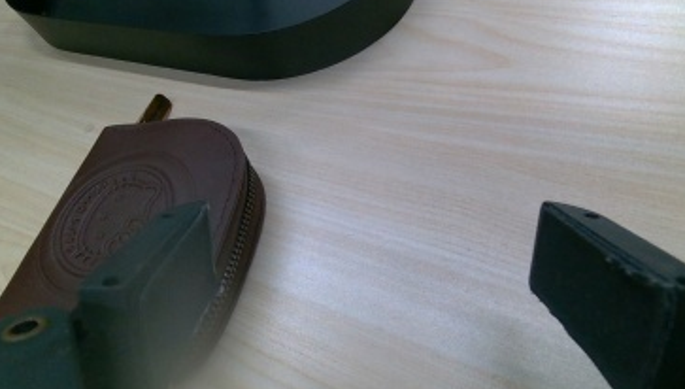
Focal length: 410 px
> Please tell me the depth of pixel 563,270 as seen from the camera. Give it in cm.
Roughly 8.6 cm.
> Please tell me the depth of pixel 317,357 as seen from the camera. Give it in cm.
Roughly 13.8 cm.
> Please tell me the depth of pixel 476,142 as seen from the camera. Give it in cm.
Roughly 17.0 cm.
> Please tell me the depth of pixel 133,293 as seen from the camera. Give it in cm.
Roughly 6.4 cm.
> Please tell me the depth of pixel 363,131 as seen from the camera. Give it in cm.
Roughly 18.4 cm.
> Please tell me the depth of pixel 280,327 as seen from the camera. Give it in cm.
Roughly 14.6 cm.
